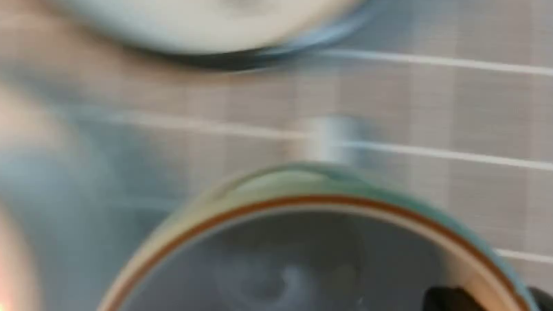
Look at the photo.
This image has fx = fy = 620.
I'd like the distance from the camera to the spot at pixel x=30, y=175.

Roughly 273 mm from the viewpoint.

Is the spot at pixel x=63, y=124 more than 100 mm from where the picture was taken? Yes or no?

yes

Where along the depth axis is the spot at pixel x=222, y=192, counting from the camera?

The camera is 277 mm from the spot at pixel x=222, y=192.

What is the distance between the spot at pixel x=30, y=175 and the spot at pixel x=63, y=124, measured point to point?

Looks like 27 mm.

